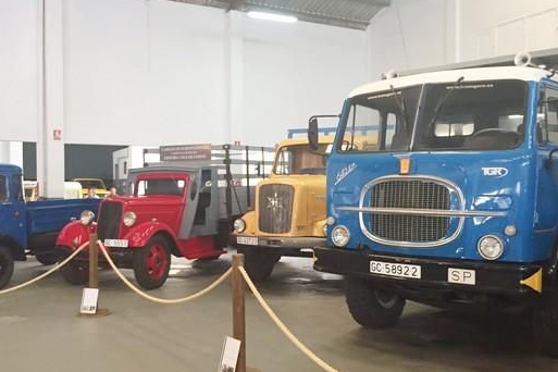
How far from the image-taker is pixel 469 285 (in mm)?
4004

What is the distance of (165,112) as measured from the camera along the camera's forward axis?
587 inches

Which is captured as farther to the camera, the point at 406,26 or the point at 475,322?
the point at 406,26

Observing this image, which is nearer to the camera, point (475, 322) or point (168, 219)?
point (475, 322)

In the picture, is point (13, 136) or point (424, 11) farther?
point (424, 11)

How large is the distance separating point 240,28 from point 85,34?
4230 millimetres

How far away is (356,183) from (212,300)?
9.72 feet

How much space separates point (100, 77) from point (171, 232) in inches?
292

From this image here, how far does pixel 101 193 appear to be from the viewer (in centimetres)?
1564

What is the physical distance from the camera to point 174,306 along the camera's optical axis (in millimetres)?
6596

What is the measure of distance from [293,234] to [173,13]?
980cm

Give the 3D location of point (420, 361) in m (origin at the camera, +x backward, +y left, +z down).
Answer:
(-4.51, -1.12, 1.39)

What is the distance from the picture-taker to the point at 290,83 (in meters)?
16.9

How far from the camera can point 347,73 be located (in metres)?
17.8

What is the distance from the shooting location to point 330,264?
189 inches

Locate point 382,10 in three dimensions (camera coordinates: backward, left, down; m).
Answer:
(-17.26, -3.09, -5.26)

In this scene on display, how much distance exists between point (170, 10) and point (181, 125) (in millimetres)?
3005

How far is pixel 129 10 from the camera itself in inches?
566

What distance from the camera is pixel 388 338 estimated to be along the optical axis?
5.15 meters

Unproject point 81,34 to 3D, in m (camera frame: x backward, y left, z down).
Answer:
(-13.81, 4.79, -3.67)

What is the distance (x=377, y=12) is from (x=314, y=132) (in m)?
12.9

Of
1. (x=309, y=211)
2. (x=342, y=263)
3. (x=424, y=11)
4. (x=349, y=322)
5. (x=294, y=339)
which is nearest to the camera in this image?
(x=294, y=339)

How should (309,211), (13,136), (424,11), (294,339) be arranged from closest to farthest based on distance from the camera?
(294,339) < (309,211) < (13,136) < (424,11)
